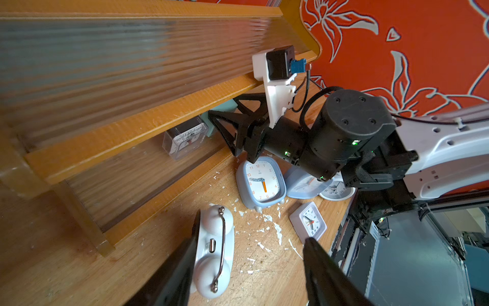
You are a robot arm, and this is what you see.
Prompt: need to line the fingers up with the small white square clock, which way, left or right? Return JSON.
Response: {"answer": "right"}

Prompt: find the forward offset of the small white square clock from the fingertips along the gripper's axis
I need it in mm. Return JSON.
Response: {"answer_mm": 192}

